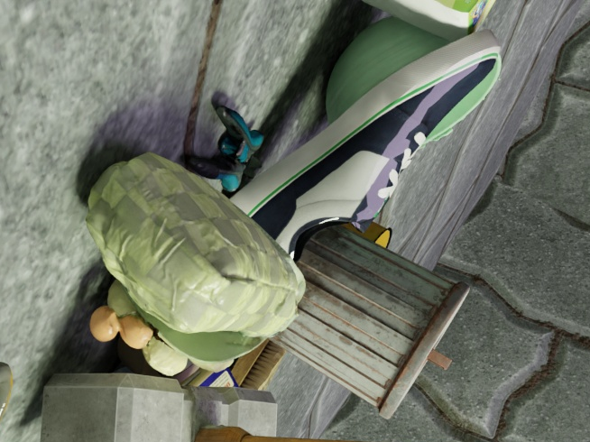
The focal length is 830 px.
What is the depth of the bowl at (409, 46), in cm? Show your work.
Opposite edges: (339, 58), (467, 115)
True size ≈ 12.1 cm
Size in the image = √((467 - 339)² + (115 - 58)²) = 140 px
Depth = focal length × true size / size in the image = 830 × 12.1 / 140 = 71.7 cm
